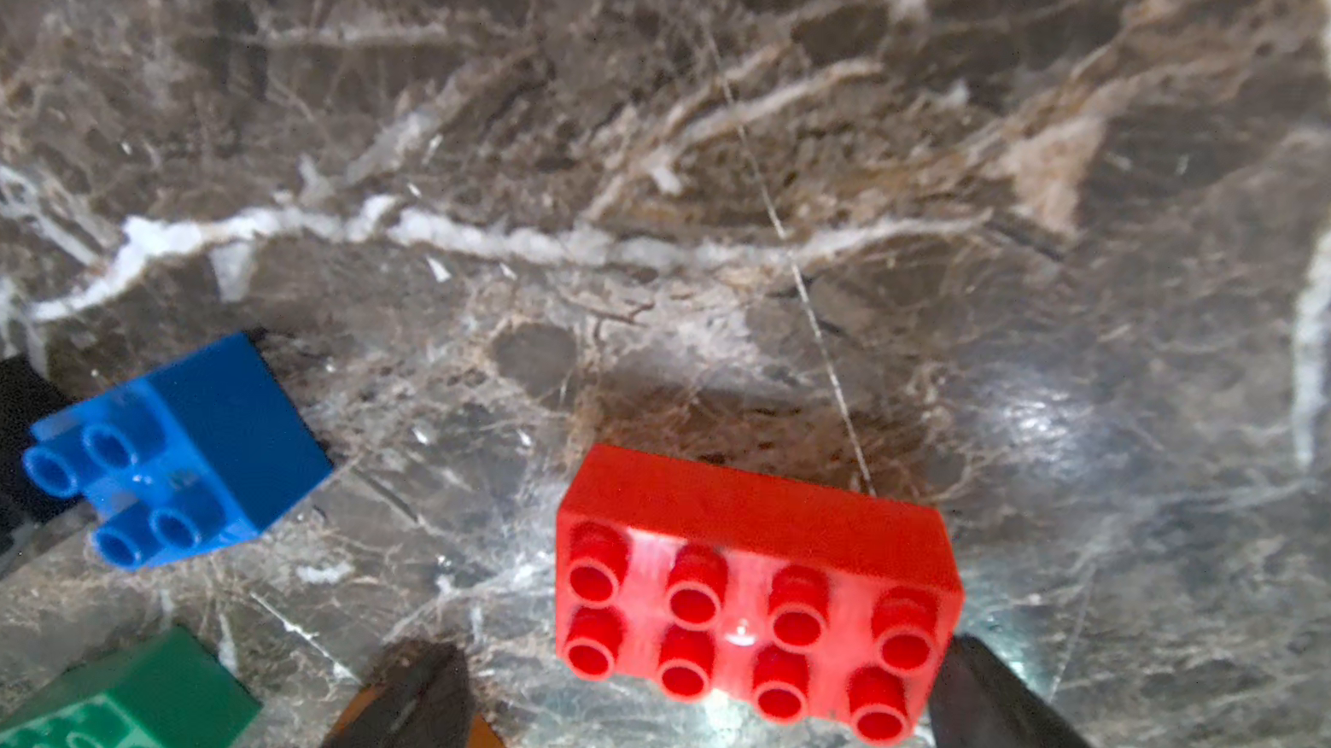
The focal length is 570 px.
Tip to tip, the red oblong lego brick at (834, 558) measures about 2.4 inches.
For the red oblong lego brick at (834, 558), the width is 1.4 inches.
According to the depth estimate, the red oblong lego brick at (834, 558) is 3.3 inches from the camera.
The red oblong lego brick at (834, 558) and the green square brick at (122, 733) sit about 7.0 inches from each other.
